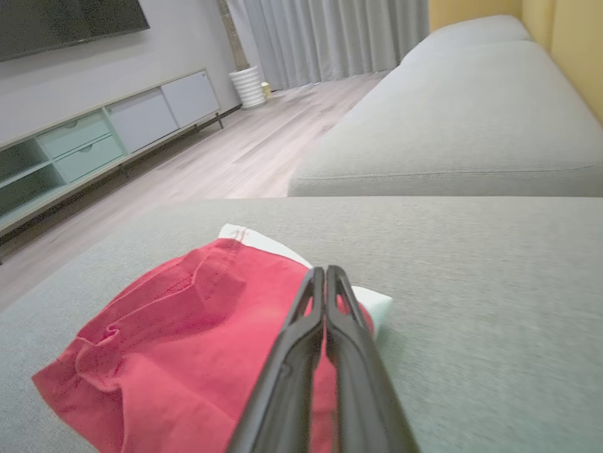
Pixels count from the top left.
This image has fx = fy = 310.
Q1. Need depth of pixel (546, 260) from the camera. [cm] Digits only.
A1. 21.9

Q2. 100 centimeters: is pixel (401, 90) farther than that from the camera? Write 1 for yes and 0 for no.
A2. 0

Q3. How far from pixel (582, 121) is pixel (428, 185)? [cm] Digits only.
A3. 27.6

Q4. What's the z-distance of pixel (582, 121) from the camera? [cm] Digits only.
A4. 47.9

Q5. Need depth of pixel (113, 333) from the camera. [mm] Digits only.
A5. 175

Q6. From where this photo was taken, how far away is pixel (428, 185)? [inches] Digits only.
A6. 19.5

